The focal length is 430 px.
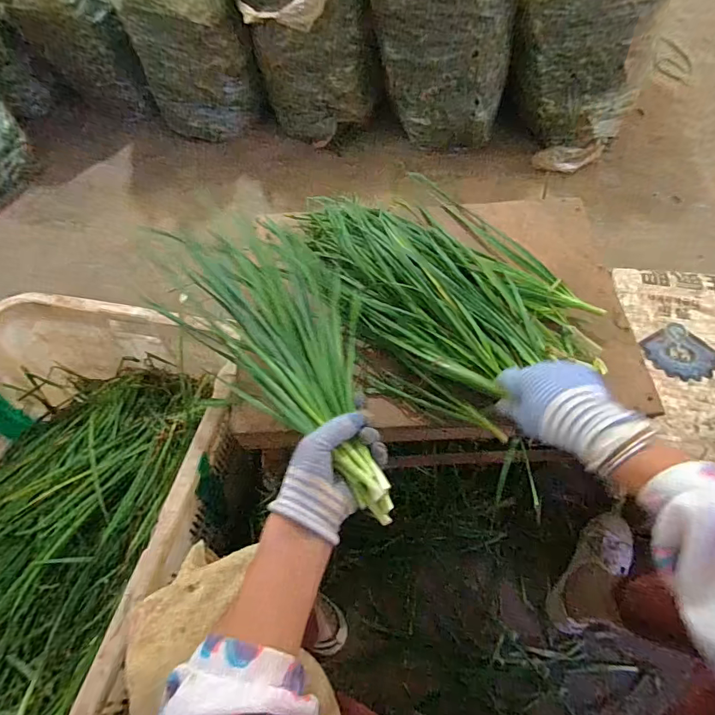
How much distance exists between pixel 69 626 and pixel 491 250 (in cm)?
83.0

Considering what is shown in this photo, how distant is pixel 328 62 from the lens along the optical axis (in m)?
1.309

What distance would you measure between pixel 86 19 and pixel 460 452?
1685 mm

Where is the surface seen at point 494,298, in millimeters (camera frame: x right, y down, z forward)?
(194, -84, 608)

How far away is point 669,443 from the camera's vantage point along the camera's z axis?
0.670 metres

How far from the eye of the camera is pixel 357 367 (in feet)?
2.024

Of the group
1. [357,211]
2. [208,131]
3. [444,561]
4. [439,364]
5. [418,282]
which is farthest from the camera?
[208,131]

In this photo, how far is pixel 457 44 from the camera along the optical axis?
123.3cm

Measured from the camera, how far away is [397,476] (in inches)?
33.60

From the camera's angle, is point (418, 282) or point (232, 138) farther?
point (232, 138)

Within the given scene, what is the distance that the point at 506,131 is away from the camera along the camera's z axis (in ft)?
4.529

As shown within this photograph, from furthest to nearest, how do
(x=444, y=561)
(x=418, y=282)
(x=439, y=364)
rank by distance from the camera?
(x=444, y=561) > (x=418, y=282) > (x=439, y=364)

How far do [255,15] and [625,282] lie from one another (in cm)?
116.4

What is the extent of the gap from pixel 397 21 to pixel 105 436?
51.70 inches

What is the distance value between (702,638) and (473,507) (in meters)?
0.533

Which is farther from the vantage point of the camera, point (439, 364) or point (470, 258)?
point (470, 258)

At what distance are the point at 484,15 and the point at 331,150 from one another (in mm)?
586

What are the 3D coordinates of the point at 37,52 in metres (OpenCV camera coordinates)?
(-1.035, -0.988, 1.393)

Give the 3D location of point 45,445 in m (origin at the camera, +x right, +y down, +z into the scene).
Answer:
(-0.583, 0.165, 0.805)

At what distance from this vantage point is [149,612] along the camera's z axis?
399mm

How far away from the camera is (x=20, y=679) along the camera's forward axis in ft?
1.931

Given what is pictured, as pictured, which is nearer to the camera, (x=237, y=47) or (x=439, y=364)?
(x=439, y=364)

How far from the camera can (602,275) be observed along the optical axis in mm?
681
